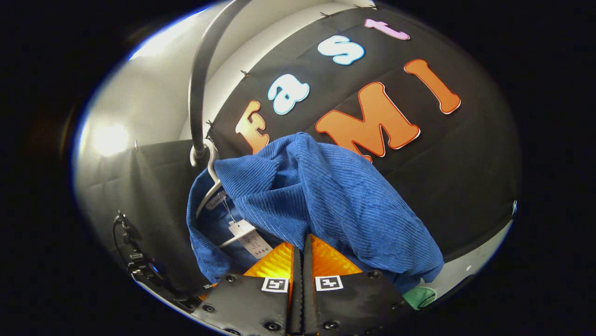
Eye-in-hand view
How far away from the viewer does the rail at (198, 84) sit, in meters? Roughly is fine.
Roughly 0.10 meters.
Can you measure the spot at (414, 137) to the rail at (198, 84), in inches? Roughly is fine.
Somewhere around 27 inches.
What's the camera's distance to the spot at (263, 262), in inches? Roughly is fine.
Its depth is about 4 inches.
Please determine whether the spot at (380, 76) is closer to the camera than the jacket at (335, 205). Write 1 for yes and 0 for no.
0
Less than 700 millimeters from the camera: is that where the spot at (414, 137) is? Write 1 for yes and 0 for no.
1
